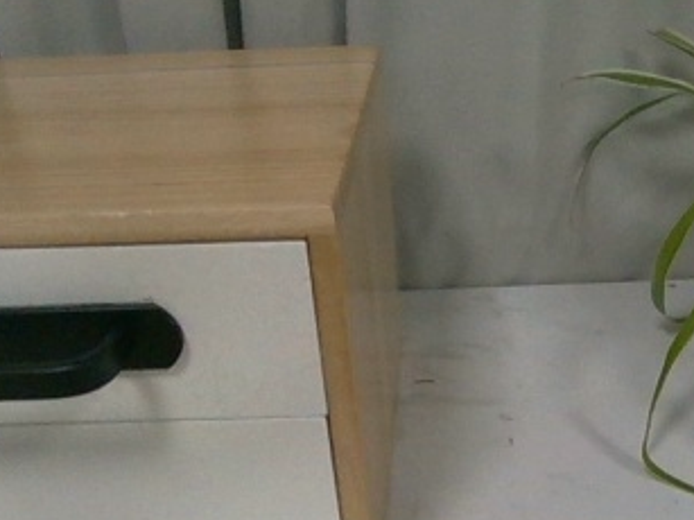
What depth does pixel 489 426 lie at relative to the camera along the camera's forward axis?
21.83 inches

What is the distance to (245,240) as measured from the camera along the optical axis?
13.34 inches

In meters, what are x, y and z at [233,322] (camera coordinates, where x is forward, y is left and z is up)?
(0.353, 0.043, -0.024)

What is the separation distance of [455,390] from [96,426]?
0.28 metres

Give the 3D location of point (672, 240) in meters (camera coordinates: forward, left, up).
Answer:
(0.553, -0.205, 0.012)

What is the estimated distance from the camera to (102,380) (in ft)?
1.12

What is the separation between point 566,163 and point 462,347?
0.15 metres

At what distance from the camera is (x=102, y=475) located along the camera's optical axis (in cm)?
39.5

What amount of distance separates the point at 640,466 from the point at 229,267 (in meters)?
0.29

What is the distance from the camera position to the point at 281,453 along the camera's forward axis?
1.251 ft

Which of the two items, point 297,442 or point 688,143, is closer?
point 297,442

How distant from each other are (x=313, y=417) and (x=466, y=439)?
7.85 inches

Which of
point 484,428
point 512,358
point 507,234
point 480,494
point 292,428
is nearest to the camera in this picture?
point 292,428

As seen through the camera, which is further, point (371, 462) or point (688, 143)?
point (688, 143)

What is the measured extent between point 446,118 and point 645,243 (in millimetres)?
185

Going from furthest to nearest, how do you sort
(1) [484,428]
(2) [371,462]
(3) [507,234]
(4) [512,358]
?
(3) [507,234], (4) [512,358], (1) [484,428], (2) [371,462]

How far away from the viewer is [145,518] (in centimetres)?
40.5

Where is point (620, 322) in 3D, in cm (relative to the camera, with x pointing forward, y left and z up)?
(65.5, -20.4, -4.6)

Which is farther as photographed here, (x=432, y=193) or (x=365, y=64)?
(x=432, y=193)

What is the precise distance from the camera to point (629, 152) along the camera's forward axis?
645mm

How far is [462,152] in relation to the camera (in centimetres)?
65.9

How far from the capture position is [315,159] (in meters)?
0.38
